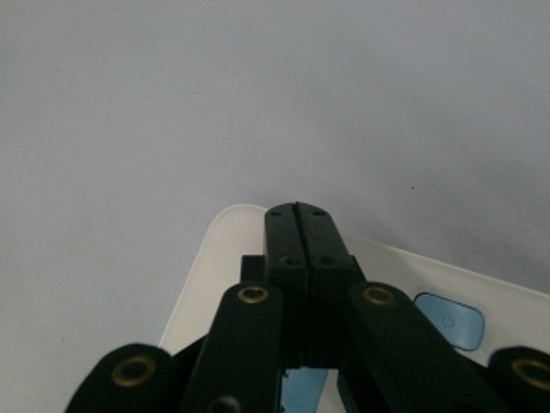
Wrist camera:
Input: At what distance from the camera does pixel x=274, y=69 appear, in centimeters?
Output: 17.3 cm
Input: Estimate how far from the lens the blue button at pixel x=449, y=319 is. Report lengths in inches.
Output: 4.0 in
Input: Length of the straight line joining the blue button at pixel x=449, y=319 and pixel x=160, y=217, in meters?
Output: 0.113 m
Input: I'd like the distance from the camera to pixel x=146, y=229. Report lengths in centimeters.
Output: 15.6 cm
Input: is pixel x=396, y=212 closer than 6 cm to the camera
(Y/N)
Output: N
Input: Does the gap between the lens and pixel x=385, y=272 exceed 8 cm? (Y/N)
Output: Y
